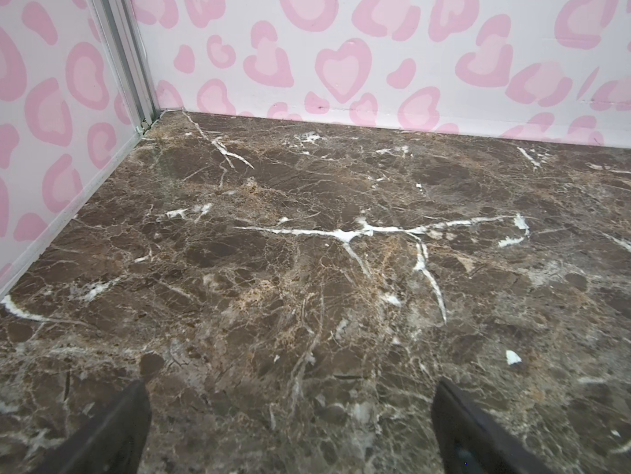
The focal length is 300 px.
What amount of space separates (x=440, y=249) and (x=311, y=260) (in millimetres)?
115

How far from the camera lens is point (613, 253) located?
287mm

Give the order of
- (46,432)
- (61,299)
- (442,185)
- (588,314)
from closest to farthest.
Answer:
(46,432)
(61,299)
(588,314)
(442,185)

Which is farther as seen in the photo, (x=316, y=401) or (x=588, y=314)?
(x=588, y=314)

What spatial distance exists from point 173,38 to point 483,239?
43.8cm

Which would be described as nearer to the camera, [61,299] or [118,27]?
[61,299]

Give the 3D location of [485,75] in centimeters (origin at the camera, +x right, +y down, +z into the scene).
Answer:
(21.7, -19.5, 39.8)

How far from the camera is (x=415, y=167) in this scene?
353 mm

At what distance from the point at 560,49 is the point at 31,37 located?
0.58 metres

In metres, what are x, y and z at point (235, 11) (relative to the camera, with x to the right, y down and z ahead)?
(-0.102, -0.265, 0.357)

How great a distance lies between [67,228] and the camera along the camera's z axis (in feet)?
0.82

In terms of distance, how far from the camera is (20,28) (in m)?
0.25

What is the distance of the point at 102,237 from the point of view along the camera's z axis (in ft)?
0.81

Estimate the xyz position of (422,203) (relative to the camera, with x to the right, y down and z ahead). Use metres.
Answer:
(0.107, -0.032, 0.313)

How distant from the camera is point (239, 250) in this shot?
9.92 inches

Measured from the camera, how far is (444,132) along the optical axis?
17.73 inches

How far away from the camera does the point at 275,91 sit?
0.42 m

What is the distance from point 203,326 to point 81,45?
355 millimetres

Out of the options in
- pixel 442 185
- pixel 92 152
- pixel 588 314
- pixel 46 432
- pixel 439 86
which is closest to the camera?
pixel 46 432

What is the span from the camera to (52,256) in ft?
0.75

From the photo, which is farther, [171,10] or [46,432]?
[171,10]

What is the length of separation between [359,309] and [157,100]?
42.2 cm

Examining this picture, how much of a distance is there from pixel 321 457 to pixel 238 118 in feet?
1.23
